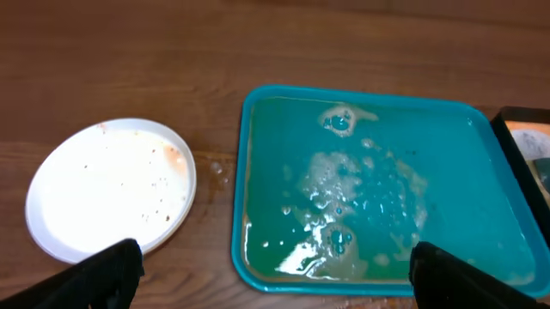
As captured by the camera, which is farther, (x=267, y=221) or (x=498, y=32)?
(x=498, y=32)

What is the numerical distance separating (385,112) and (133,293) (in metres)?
0.453

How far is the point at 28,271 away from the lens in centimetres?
29.7

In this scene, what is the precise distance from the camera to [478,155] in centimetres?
44.3

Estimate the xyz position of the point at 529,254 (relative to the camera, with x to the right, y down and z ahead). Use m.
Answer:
(0.341, 0.133, 0.372)

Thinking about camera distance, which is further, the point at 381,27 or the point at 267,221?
the point at 381,27

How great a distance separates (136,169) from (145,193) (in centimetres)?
3.8

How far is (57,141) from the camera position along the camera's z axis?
37.6cm

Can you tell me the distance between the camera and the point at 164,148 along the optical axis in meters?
0.379

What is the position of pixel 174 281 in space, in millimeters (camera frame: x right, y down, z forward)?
(-113, 140, 309)

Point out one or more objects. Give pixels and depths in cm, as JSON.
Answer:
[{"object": "plate", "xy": [107, 189], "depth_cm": 34.7}]

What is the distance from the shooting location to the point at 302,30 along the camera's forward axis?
0.555m

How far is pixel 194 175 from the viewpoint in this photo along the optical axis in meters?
0.351

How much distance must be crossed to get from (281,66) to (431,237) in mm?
357

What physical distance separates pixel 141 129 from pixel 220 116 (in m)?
0.113

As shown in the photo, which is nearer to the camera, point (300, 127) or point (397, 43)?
point (300, 127)

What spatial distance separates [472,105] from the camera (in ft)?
1.662

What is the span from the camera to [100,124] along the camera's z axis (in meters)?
0.362
